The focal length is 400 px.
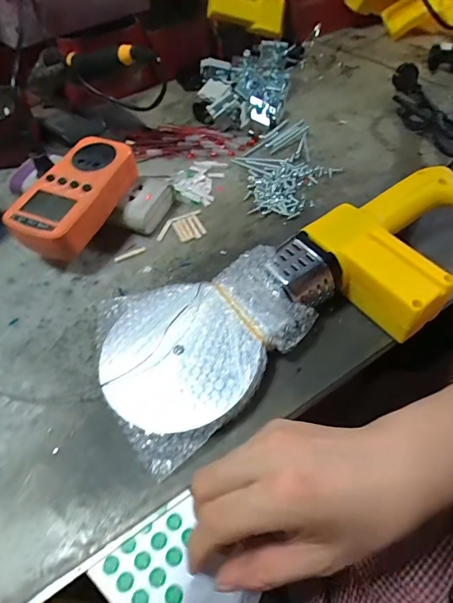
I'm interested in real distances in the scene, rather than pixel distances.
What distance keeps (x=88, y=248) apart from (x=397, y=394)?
35.1 centimetres

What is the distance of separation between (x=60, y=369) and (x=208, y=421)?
5.14 inches

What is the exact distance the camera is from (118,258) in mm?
381

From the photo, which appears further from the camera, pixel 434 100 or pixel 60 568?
pixel 434 100

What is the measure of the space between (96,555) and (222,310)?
173 millimetres

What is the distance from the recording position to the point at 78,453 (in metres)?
0.27

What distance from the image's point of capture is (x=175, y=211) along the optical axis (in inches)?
16.79

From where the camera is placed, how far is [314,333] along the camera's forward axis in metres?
0.32

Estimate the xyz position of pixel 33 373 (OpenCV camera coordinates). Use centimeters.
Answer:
(-14.8, 5.6, 31.1)

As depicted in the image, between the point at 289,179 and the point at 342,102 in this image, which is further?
the point at 342,102

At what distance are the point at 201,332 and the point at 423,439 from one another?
0.518ft

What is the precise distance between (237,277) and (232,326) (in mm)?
39

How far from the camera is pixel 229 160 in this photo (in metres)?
0.47

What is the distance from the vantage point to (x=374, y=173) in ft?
1.47

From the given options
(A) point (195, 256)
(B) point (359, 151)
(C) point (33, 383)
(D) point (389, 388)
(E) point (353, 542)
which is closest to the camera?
(E) point (353, 542)

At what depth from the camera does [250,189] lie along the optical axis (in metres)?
0.44

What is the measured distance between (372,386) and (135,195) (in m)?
0.31

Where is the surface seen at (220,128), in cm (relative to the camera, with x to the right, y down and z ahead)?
(-0.8, -21.9, 51.1)

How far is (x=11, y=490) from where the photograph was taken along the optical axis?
260mm

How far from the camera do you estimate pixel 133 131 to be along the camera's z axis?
1.700 feet

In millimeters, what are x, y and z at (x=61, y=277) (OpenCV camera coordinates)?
(-151, -22, 371)

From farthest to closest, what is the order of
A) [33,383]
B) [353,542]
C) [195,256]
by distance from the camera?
1. [195,256]
2. [33,383]
3. [353,542]

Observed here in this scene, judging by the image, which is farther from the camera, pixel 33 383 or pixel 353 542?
pixel 33 383
